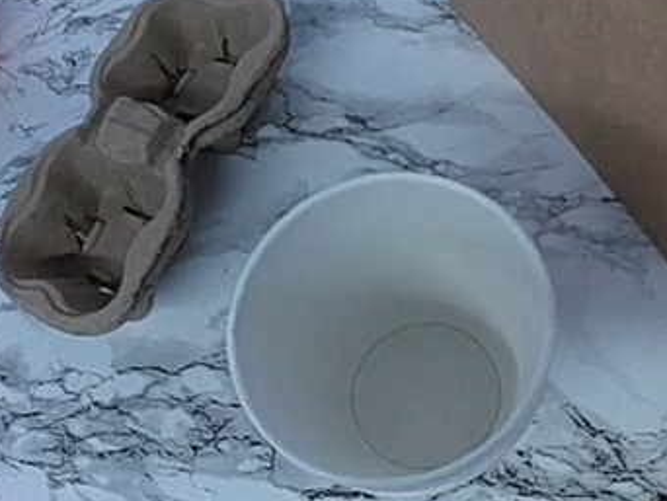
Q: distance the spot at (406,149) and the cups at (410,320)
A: 0.109 m.
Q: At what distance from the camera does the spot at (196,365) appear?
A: 0.338 m.
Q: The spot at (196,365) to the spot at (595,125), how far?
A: 0.232 m.
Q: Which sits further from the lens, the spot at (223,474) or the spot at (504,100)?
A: The spot at (504,100).
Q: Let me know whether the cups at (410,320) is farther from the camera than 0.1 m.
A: Yes.
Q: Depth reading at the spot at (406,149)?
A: 0.362 m.
